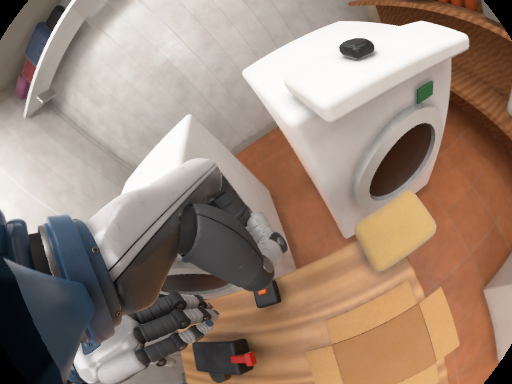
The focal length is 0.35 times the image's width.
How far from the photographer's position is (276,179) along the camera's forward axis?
143.9 centimetres

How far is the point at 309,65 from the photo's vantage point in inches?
11.70

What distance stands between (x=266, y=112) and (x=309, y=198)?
1007mm

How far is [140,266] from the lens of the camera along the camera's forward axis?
0.202 ft

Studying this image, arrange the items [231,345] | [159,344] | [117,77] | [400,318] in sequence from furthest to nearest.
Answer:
[117,77] > [231,345] > [400,318] > [159,344]

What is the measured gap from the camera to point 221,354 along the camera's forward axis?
244 mm

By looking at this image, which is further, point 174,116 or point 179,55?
point 174,116

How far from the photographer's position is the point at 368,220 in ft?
0.85

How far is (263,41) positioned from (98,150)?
1915mm

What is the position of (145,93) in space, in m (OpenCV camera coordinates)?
(-0.992, -0.884, 1.227)

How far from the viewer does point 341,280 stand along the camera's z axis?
10.40 inches

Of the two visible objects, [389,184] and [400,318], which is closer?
[400,318]

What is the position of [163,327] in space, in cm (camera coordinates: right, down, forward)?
(-11.3, 16.5, 15.4)

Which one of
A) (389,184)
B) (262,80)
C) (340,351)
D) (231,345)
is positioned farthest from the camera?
(389,184)

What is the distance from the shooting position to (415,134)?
0.39 metres

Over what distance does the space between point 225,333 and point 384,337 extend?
32.7 centimetres

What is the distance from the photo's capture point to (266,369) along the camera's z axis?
0.23m

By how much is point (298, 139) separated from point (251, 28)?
1.41 meters

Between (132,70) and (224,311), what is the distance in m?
1.79

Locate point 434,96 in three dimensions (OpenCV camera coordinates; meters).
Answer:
(0.559, -0.299, 0.300)

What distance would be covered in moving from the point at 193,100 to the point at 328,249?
62.96 inches

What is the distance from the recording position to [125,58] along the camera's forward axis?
36.44 inches

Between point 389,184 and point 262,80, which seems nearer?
point 262,80
